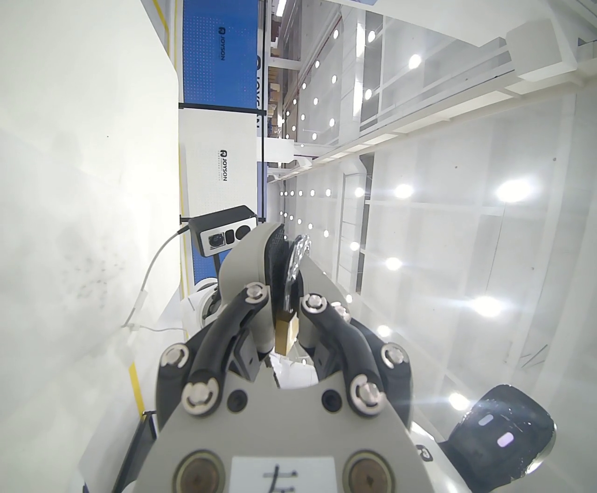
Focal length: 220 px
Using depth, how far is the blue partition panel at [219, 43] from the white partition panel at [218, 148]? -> ~123cm
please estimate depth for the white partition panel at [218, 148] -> ~286cm
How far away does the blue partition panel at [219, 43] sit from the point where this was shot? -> ~255cm
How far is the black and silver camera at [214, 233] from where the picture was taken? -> ~22cm
